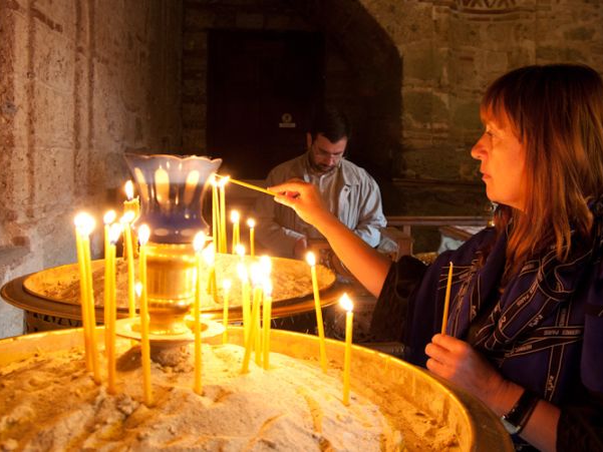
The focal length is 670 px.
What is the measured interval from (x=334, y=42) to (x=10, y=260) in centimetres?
694

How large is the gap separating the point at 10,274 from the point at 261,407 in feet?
6.45

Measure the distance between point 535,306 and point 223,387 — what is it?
28.0 inches

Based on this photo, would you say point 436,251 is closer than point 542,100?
No

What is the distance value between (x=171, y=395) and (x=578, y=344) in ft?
2.69

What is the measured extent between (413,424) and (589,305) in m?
0.51

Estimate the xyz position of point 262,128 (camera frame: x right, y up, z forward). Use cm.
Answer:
(-53, 133, 920)

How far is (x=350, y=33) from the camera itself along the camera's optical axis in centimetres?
792

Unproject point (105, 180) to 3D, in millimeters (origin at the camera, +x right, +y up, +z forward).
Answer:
(-1248, 289, 4376)

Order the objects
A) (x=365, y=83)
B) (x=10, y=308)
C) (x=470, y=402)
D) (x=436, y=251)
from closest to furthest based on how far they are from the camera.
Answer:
(x=470, y=402) → (x=10, y=308) → (x=436, y=251) → (x=365, y=83)

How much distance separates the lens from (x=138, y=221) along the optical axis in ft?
3.25

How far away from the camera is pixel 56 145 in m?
3.26

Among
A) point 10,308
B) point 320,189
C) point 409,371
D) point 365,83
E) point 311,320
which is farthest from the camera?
point 365,83

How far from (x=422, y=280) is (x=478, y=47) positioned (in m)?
6.24

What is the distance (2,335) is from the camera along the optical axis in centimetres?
259

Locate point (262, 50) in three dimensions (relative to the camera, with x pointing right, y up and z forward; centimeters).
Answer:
(-52, 237, 910)

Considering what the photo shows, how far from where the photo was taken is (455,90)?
748 cm

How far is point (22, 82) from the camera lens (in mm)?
2751

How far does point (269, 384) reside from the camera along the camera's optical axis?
975 millimetres

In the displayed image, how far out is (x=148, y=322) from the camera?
100 centimetres

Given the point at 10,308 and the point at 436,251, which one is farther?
the point at 436,251

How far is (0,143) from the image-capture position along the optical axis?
8.59 feet

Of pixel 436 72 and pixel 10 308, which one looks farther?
pixel 436 72
